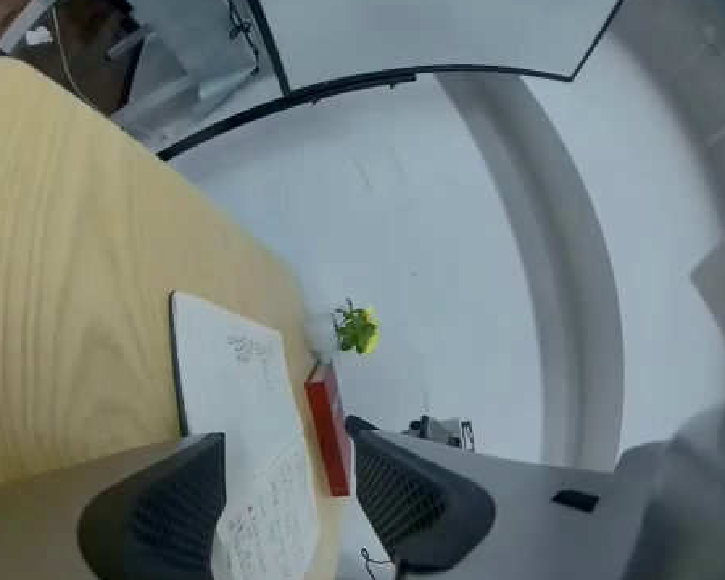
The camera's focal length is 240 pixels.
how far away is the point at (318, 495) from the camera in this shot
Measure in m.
0.32 m
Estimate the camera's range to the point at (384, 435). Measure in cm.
9 cm
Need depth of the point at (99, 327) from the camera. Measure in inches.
3 in
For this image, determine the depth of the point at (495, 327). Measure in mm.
624 mm
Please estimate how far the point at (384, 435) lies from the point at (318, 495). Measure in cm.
37 cm
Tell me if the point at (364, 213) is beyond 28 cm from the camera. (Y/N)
Y
